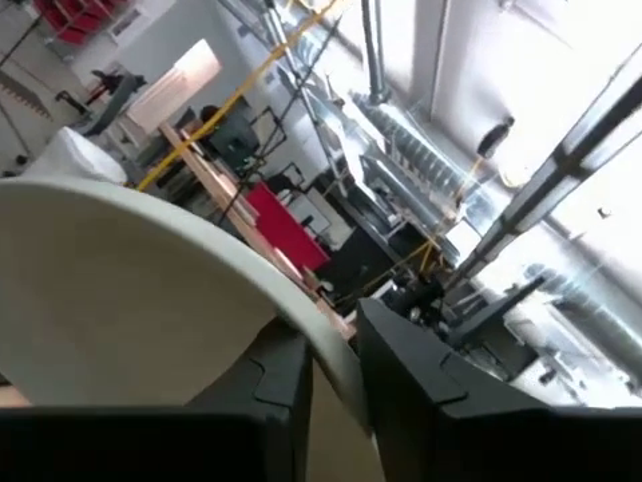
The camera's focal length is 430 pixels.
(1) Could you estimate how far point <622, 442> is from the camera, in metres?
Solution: About 0.037 m
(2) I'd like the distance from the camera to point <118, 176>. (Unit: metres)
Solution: About 2.455 m
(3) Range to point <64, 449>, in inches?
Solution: About 1.3 in
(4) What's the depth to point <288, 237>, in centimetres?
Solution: About 244.2 cm
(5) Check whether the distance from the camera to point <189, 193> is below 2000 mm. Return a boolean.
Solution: False
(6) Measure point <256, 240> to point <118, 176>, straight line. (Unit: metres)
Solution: About 0.956 m
